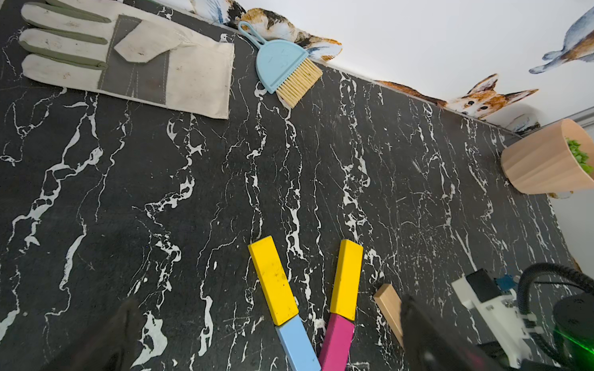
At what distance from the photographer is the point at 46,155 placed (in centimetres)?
25.7

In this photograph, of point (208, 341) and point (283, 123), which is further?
point (283, 123)

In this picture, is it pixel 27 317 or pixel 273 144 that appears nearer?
pixel 27 317

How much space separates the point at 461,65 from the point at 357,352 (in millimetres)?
520

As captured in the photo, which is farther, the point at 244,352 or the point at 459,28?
the point at 459,28

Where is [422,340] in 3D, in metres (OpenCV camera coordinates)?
(0.039, 0.045, 0.094)

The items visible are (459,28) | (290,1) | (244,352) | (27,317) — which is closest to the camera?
(27,317)

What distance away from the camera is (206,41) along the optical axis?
0.372 metres

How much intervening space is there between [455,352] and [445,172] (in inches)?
21.19

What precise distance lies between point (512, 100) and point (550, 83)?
0.066 meters

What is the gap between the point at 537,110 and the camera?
687 mm

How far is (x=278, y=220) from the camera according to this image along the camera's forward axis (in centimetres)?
36.2

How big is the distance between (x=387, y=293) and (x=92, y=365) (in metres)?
0.381

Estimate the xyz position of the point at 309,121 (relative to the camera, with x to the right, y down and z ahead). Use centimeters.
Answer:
(1.8, -10.0, 43.3)

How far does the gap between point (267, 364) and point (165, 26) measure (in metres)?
0.423

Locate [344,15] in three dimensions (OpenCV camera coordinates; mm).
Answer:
(77, -267, 433)

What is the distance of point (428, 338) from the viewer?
0.091 m

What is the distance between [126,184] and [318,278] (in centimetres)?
26.0

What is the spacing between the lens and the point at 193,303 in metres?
0.291

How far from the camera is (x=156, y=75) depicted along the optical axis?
0.329 meters

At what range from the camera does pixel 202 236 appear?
31.2 centimetres

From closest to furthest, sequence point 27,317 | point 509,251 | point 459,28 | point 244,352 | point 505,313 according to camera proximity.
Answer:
point 27,317, point 244,352, point 505,313, point 459,28, point 509,251

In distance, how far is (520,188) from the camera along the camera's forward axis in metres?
0.644
